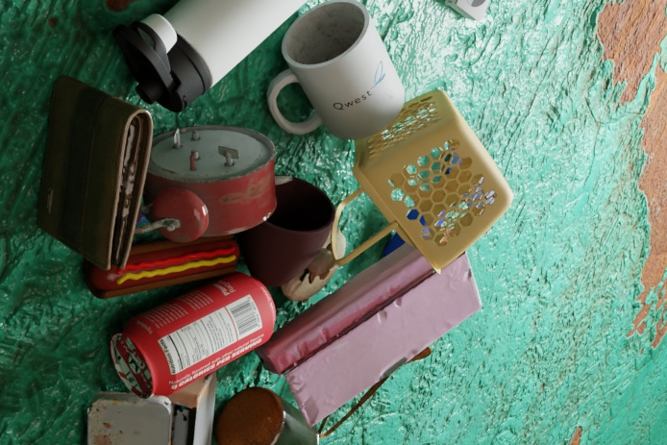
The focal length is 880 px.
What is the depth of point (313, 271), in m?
0.872
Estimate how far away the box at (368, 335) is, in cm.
90.8
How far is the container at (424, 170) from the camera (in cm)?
83.8
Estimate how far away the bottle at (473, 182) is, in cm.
105.3
